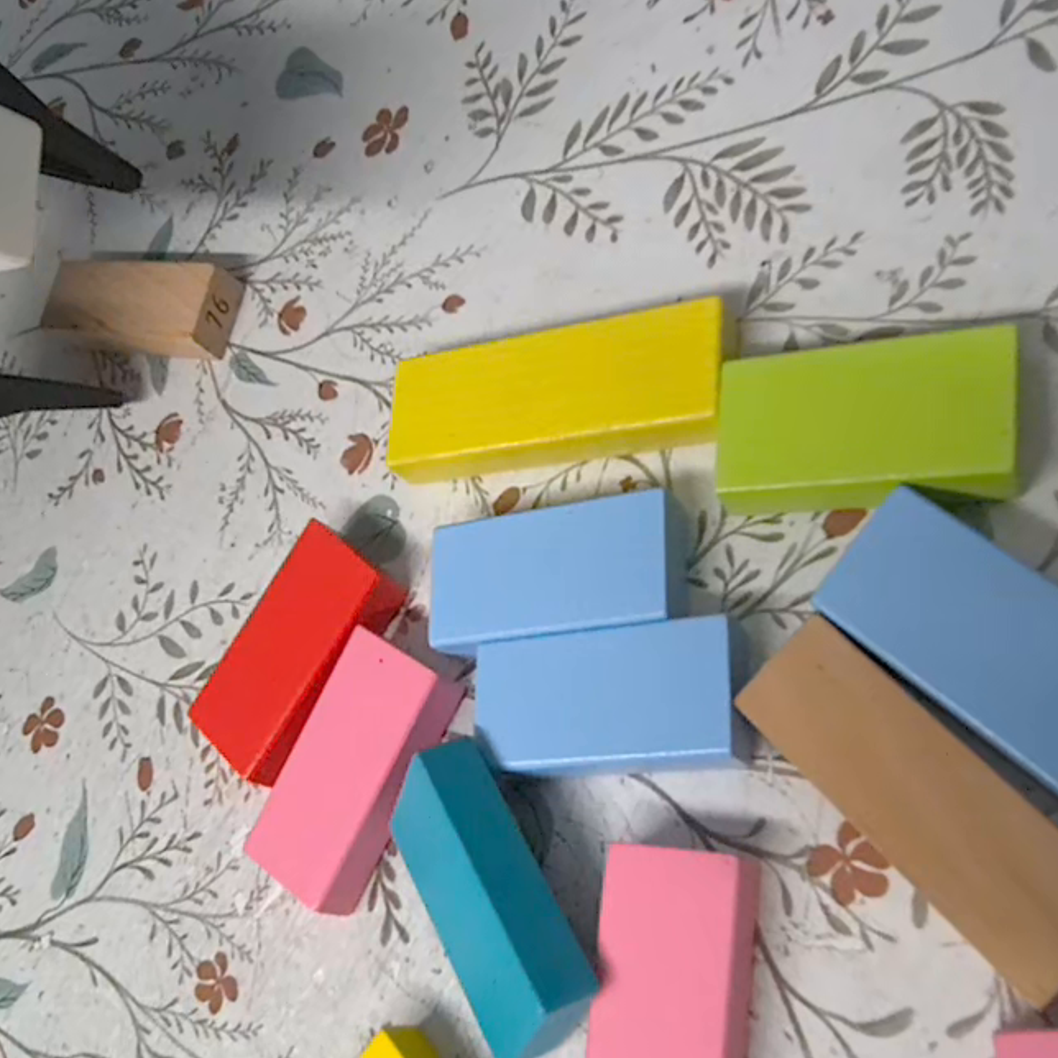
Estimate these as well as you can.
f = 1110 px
**Edge to edge, how wide is the green block at (840, 424) in meters?**
Around 0.033 meters, I'd say.

**What length does the green block at (840, 424) have in meters?**
Roughly 0.060 meters at its longest.

